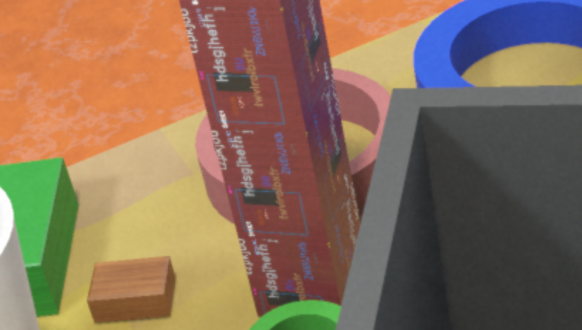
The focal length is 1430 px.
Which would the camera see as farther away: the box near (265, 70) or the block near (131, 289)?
The block

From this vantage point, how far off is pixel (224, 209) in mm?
Roughly 635 mm

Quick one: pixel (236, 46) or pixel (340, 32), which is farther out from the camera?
Pixel (340, 32)

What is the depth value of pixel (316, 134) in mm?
Roughly 527 mm

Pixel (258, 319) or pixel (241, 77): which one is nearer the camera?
Pixel (241, 77)

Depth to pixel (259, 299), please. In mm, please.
Roughly 579 mm

